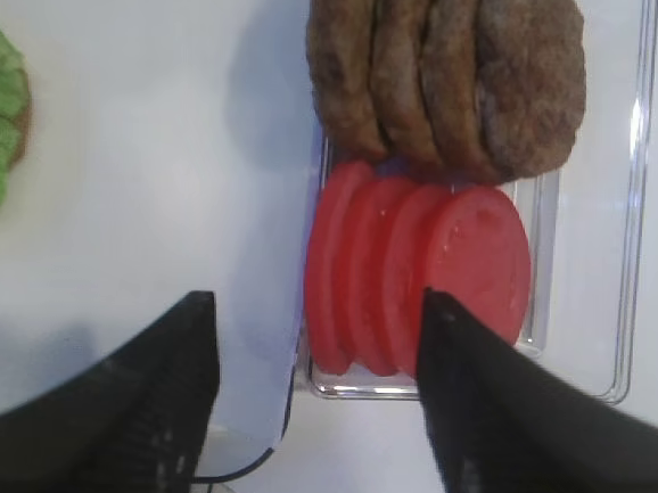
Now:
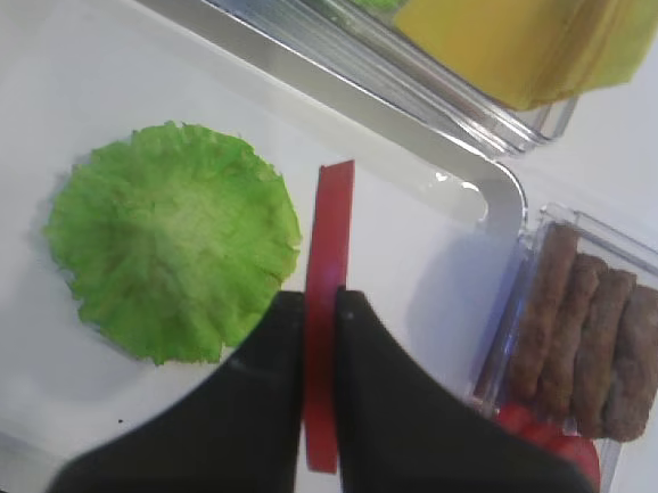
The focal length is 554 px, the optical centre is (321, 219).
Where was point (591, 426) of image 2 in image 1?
[475, 166]
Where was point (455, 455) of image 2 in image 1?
on the gripper
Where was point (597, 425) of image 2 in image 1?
[481, 162]
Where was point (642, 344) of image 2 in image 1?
[507, 32]
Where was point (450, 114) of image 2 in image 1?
out of view
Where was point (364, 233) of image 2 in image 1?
[131, 26]
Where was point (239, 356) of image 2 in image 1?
on the gripper
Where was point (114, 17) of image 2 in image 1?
out of view
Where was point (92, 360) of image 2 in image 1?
out of view
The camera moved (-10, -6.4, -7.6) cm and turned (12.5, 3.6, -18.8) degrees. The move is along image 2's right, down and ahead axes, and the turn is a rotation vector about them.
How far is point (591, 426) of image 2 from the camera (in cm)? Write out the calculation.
Match in image 1: (475, 166)
Lens distortion: small
With the camera's turn undone = (475, 166) rotated by (-12.5, -3.6, 18.8) degrees = (429, 332)
Shift in x = 429 − 591 = -162 px
Pixels from centre = 429 − 321 = 108 px
Depth = (focal length × move right − pixels from centre × move ahead) ÷ shift = (554 × (-10) − 108 × (-7.6)) ÷ (-162) = (-5540 − (-820.8)) ÷ (-162) = -4719.2 ÷ (-162) = 29.1 cm
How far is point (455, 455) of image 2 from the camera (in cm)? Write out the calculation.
Match in image 1: it moves with the camera, so can't triangulate
Estimated depth ≈ 5.8 cm
